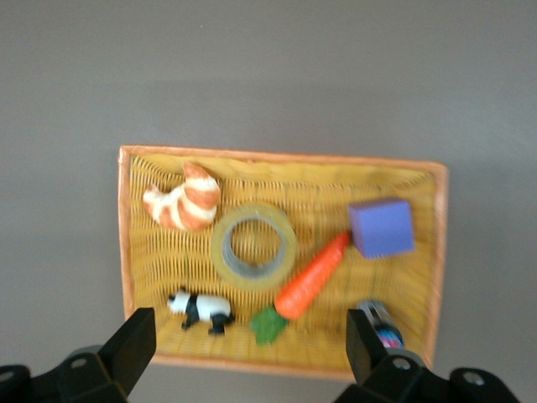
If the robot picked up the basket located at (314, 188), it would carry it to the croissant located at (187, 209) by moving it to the left in the frame.
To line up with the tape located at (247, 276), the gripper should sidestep left.
